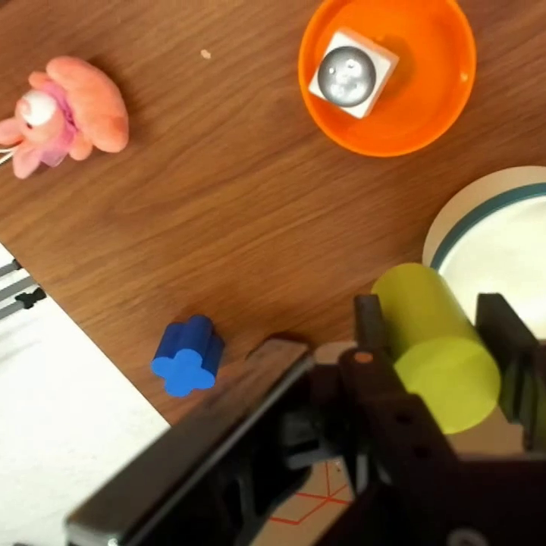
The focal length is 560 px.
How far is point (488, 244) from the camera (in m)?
0.365
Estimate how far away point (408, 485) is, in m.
0.083
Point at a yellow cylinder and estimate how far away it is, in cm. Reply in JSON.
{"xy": [446, 366], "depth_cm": 13.0}
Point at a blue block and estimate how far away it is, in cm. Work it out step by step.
Location: (186, 361)
Edges: (152, 369), (223, 344)
Apparent size = √((223 - 152)² + (369 - 344)²) = 75 px
True size ≈ 5.1 cm
Depth = focal length · true size / apparent size = 560 · 5.1 / 75 = 38.1 cm
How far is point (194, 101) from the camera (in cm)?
32.4
